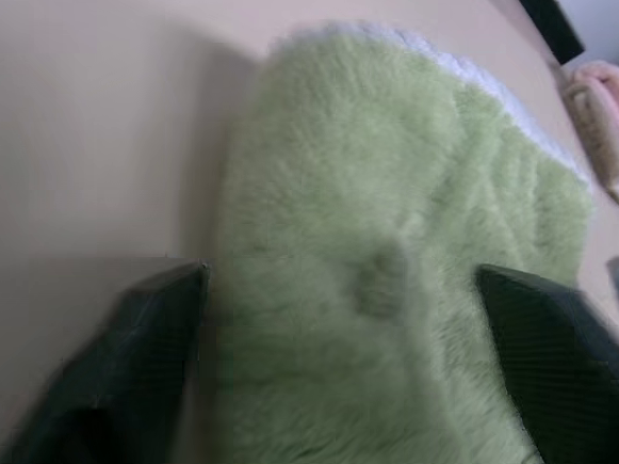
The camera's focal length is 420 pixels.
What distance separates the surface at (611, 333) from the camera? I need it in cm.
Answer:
6.8 cm
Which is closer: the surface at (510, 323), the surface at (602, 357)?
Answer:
the surface at (602, 357)
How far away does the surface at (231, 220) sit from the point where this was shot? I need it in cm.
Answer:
9.4 cm
